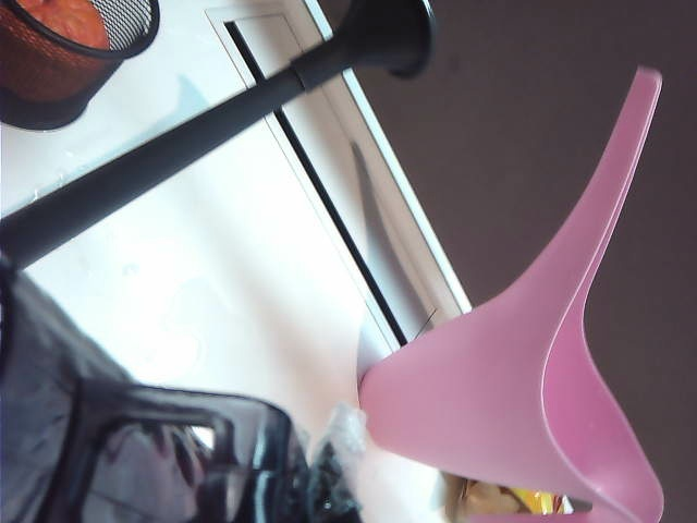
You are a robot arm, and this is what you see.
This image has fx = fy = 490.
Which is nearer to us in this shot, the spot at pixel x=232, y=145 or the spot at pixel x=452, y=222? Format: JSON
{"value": "spot at pixel x=232, y=145"}

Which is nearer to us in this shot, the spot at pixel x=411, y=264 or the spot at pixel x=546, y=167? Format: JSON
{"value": "spot at pixel x=546, y=167"}

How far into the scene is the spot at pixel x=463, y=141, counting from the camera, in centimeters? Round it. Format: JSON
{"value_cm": 53}

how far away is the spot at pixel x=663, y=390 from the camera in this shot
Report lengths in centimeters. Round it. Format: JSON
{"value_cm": 53}

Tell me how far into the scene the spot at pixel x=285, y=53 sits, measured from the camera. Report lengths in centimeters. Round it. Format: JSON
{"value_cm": 52}

